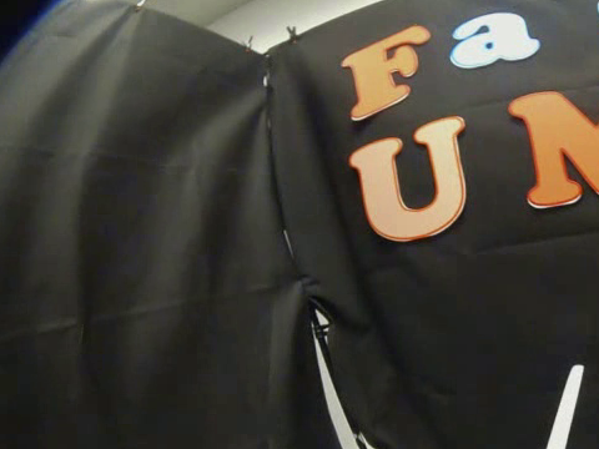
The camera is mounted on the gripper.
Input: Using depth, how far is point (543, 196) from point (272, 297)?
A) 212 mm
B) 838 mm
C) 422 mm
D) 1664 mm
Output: B
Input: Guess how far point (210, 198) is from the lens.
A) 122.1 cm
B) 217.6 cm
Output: A
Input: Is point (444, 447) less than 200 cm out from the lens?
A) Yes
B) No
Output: A
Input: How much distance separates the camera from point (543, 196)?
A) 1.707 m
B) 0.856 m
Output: B
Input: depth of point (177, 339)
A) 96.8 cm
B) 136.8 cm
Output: A
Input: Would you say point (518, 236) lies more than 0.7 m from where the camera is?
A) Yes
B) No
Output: A
